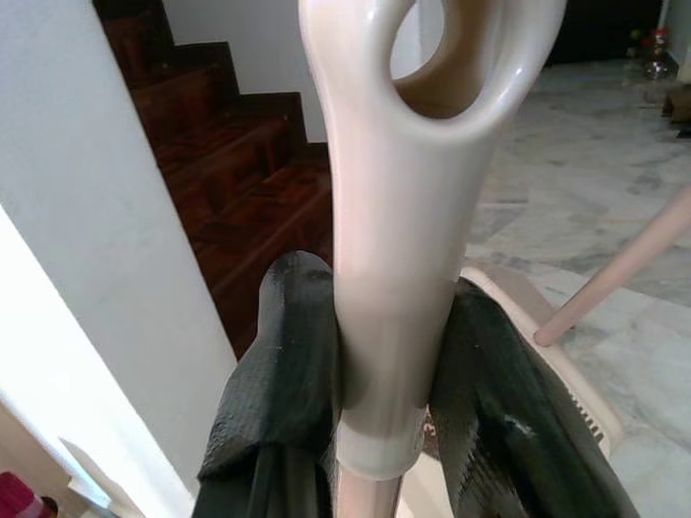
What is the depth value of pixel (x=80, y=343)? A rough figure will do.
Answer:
I'd estimate 43 cm.
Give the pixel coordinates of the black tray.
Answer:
The camera can't see the black tray from here.
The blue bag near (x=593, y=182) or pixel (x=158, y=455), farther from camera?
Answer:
I can't find the blue bag in this picture.
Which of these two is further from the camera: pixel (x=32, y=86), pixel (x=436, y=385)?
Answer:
Pixel (x=32, y=86), I'd say.
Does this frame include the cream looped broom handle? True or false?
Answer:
True.
